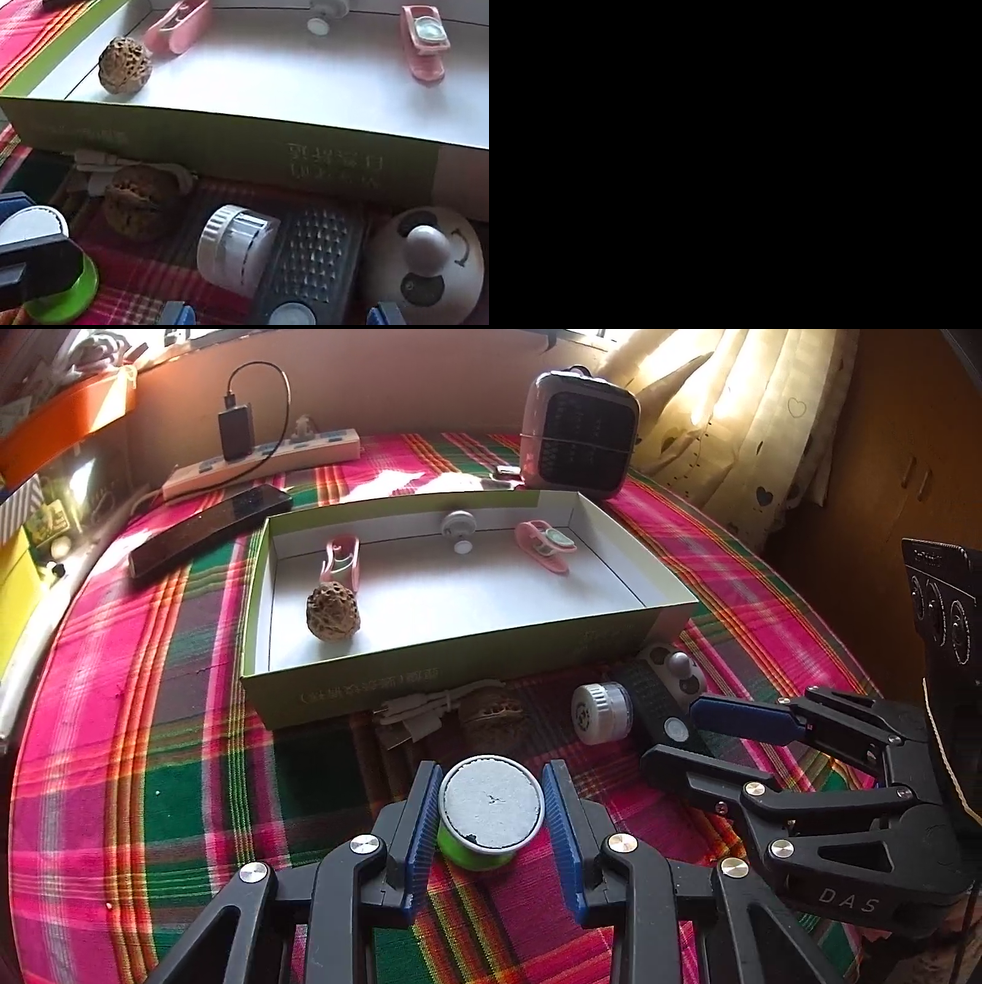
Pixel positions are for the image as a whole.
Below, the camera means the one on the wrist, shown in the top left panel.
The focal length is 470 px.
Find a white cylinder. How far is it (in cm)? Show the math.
Position in the image: (237, 246)
Opposite edges: (220, 288), (247, 209)
Size in the image = √((247 − 220)² + (288 − 209)²) = 83 px
Real size ≈ 2.5 cm
Distance from the camera = focal length × real size / size in the image = 470 × 2.5 / 83 = 14.2 cm
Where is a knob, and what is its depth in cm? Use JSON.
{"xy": [424, 269], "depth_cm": 12.8}
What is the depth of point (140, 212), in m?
0.16
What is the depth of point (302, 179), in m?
0.17
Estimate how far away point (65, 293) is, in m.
0.15
